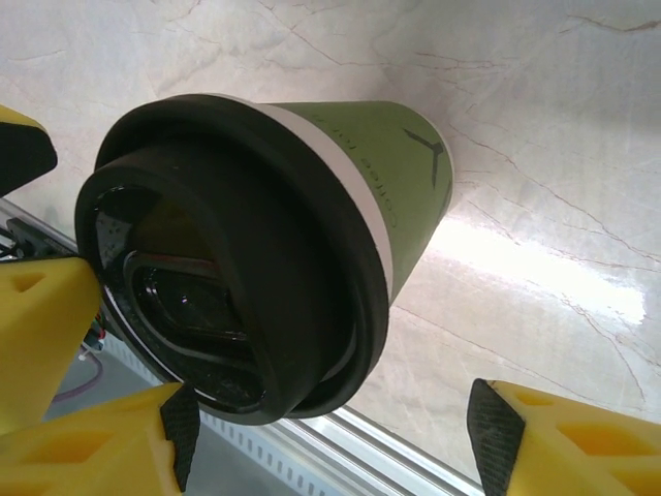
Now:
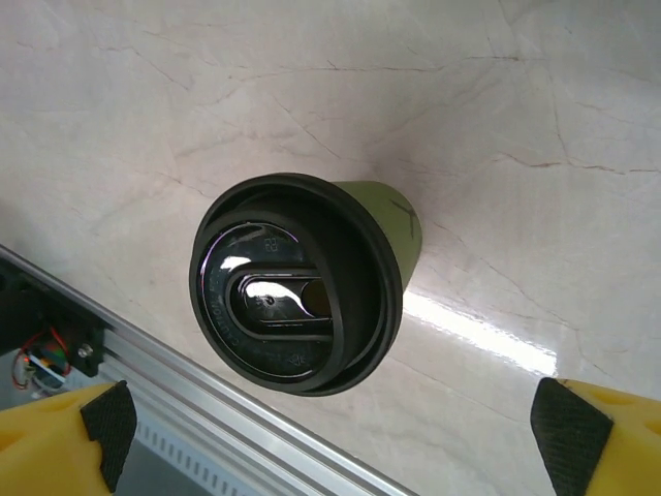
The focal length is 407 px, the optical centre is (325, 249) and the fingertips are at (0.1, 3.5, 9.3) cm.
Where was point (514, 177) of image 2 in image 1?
[595, 53]
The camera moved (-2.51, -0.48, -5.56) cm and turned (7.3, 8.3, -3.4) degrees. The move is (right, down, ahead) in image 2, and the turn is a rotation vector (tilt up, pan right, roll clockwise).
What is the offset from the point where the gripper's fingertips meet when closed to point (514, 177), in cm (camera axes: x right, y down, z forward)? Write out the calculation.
Same point in image 1: (595, 53)
Lens distortion: small
Corrected for the turn = (595, 53) rotated by (-7.3, -8.3, 3.4) degrees = (515, 138)
Shift in y = 138 - 177 = -39 px
Pixels from centre = 138 - 249 = -111 px
Depth = (focal length * move down - pixels from centre * move ahead) / shift = (407 * (-0.48) - (-111) * (-5.56)) / (-39) = (-195.36 - 617.16) / (-39) = -812.52 / (-39) = 20.8 cm
Right of the camera = (x - centre x) * depth / focal length = (514 - 325) * 20.8 / 407 = 9.7 cm
Down from the camera = (y - centre y) * depth / focal length = (177 - 249) * 20.8 / 407 = -3.7 cm
From the fingertips = (right, down, depth) - fingertips = (9.7, -3.7, 20.8) - (0.1, 3.5, 9.3) = (9.6, -7.2, 11.5) cm
Would closing now pinch that exact spot? no
